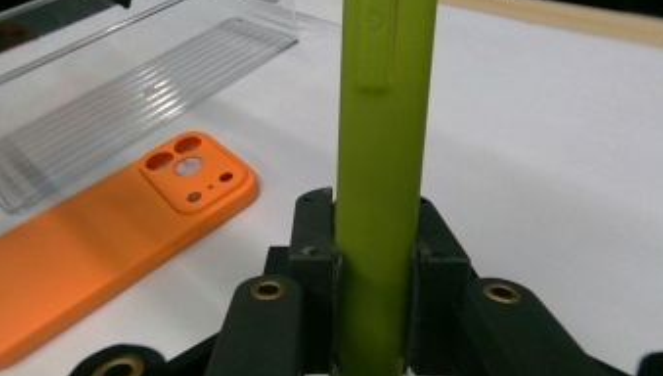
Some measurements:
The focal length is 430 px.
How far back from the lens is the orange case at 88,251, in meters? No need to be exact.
0.21 m from the camera.
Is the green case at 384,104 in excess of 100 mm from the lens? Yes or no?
No
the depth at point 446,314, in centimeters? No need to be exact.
Its depth is about 8 cm.
